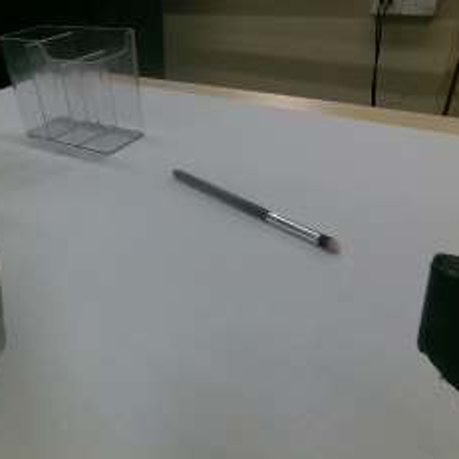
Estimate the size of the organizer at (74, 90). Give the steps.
Actual size ≈ 12.8 cm
Edges: (66, 26), (78, 148)
Apparent size = sqrt((78 - 66)^2 + (148 - 26)^2) = 123 px
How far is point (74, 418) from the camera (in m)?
0.185
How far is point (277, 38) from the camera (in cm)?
145.1
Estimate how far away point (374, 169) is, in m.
0.339
